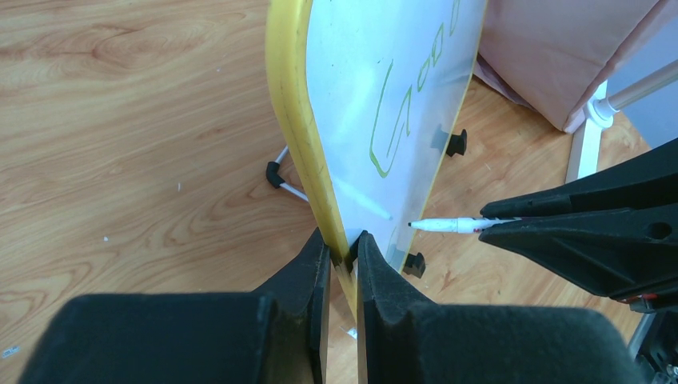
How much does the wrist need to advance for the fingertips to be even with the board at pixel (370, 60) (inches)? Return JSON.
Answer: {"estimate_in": 0.7}
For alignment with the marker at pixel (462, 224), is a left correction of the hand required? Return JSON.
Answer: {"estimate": false}
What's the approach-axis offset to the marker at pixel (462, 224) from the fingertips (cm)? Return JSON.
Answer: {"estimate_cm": 4.1}
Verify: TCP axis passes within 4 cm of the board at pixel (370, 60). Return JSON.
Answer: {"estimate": false}
